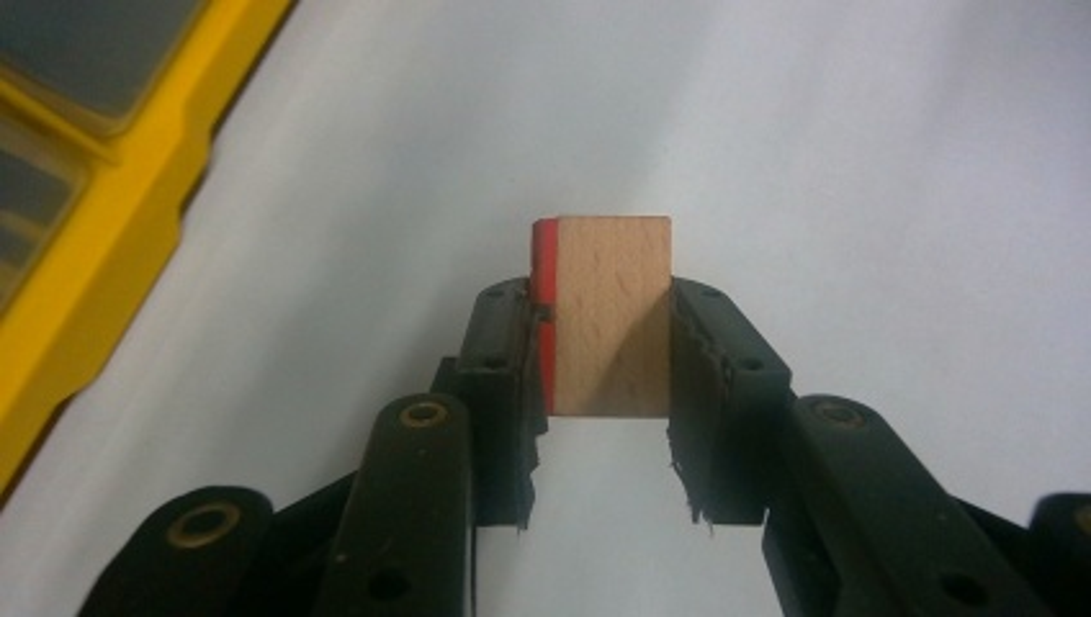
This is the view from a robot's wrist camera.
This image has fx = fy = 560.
Question: What would you say the width of the wooden block at pixel (611, 248) is?
1. 78 mm
2. 166 mm
3. 17 mm
4. 37 mm
Answer: 3

Question: Distance of the yellow drawer organizer from the lens?
1. 143 mm
2. 87 mm
3. 53 mm
Answer: 1

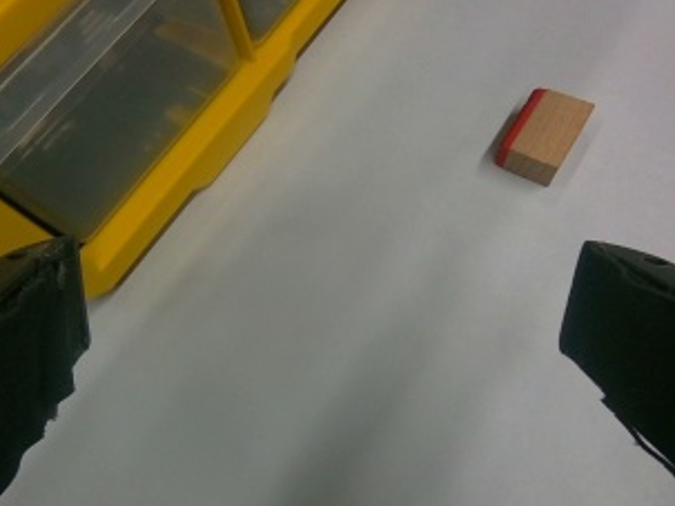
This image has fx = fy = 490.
Question: What would you say the width of the small wooden block at pixel (540, 141) is? Answer in mm. No need to be exact.
Answer: 23 mm.

Question: Distance of the small wooden block at pixel (540, 141) from the lens?
1. 195 mm
2. 286 mm
Answer: 1

